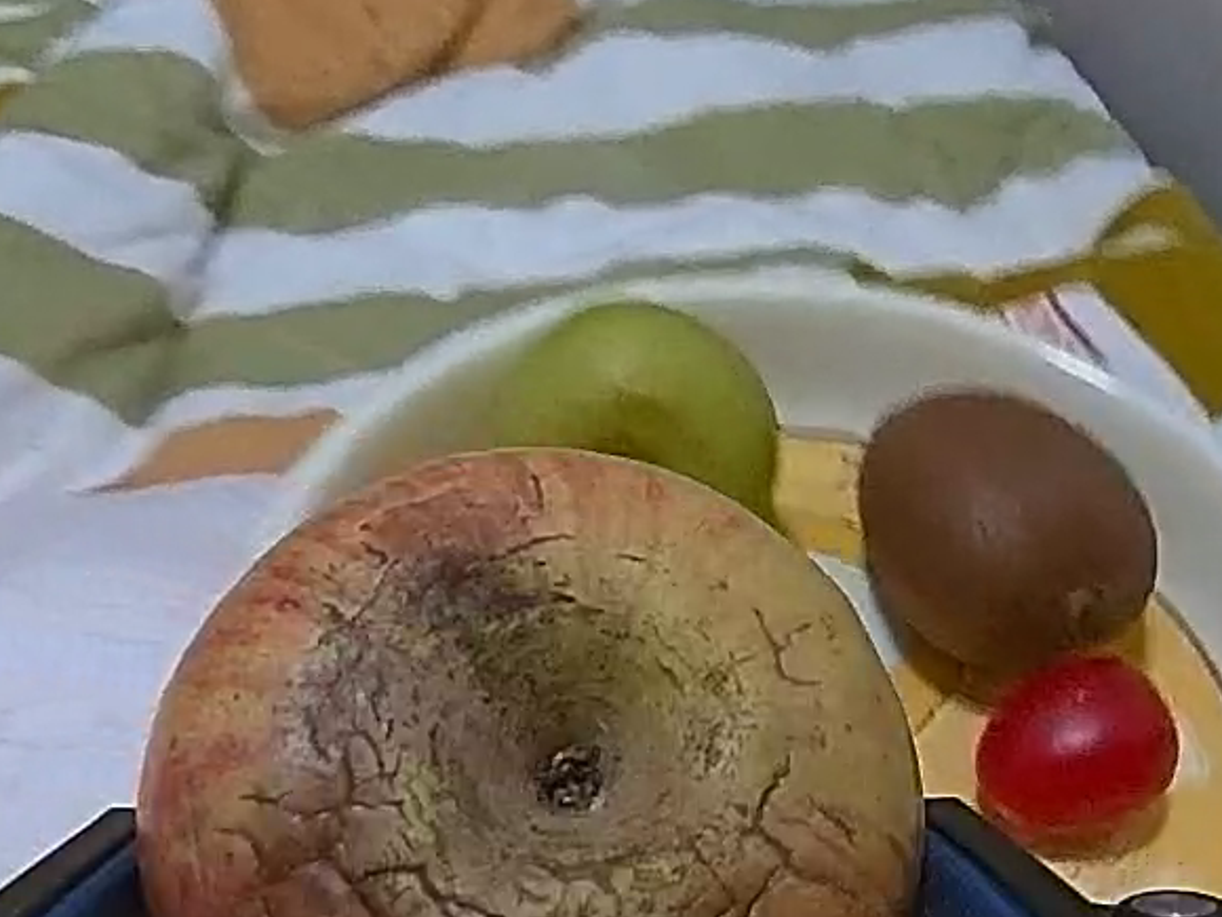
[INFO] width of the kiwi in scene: 5.0 centimetres
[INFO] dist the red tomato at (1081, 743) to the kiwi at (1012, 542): 3.7 centimetres
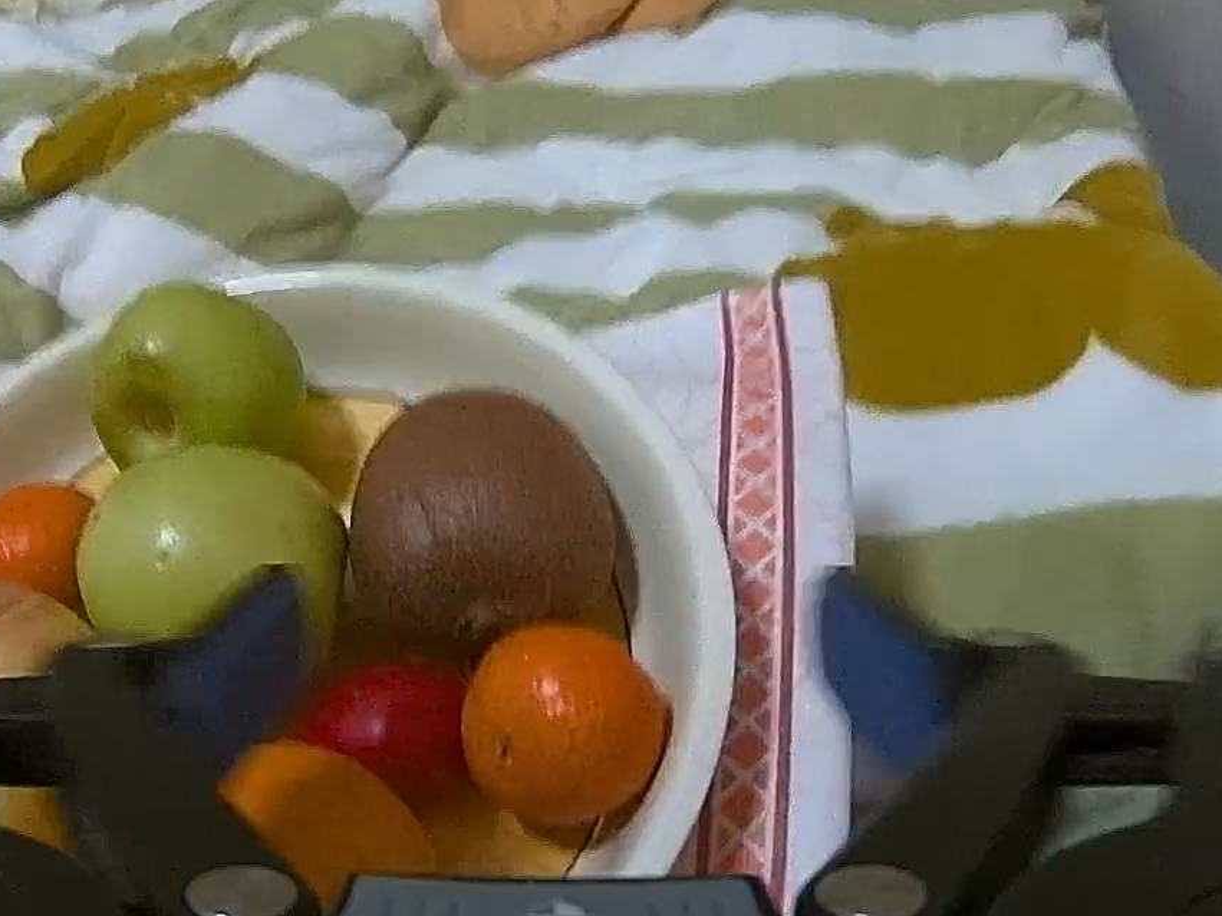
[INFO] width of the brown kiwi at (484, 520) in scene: 5.2 centimetres
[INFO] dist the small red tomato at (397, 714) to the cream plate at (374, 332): 10.6 centimetres
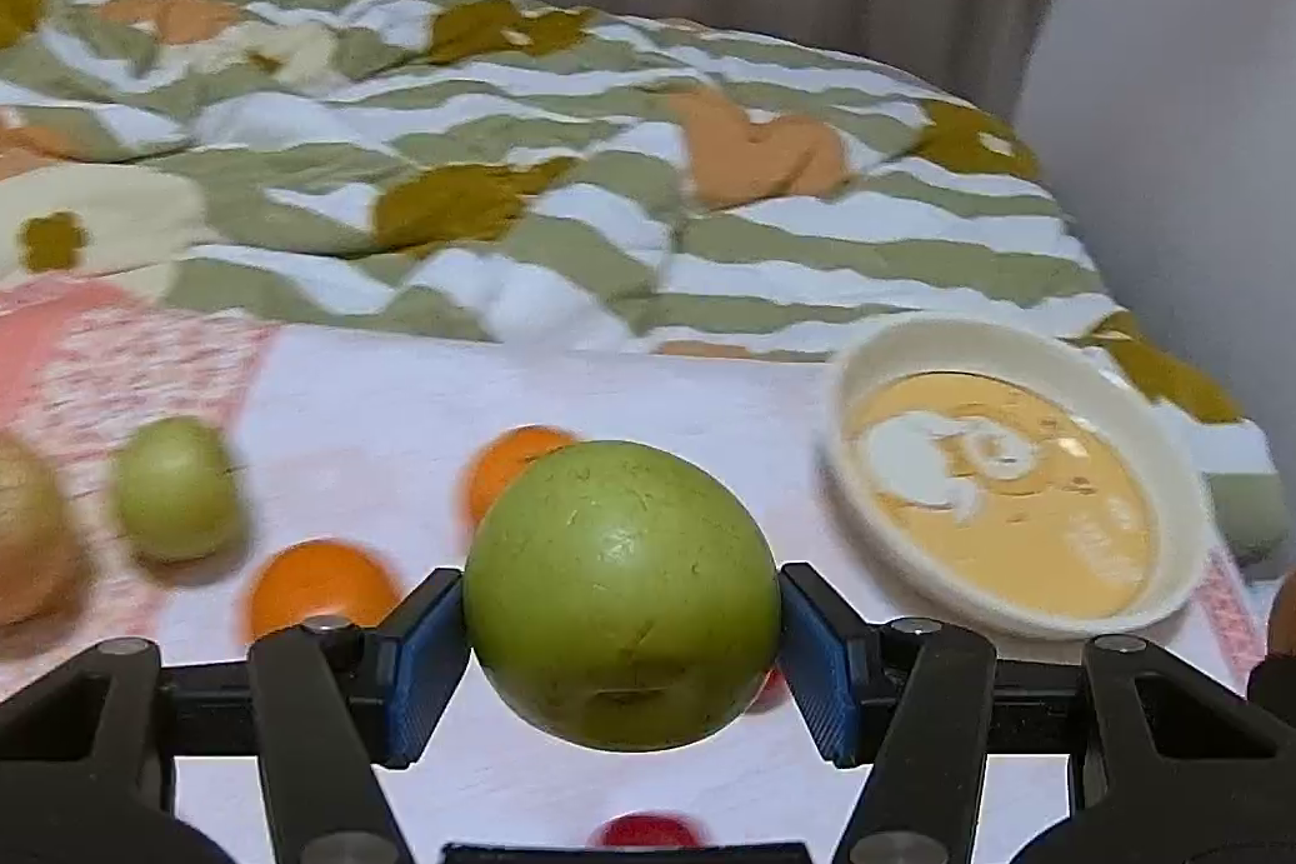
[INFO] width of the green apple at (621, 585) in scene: 4.7 centimetres
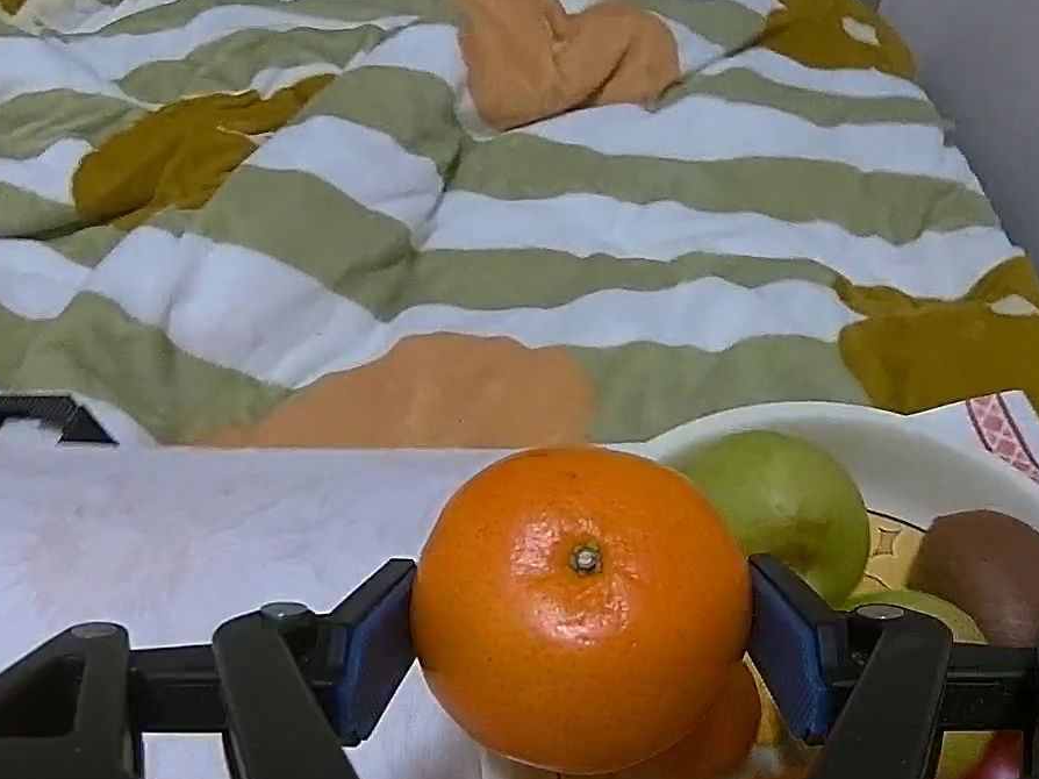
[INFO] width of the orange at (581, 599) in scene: 5.3 centimetres
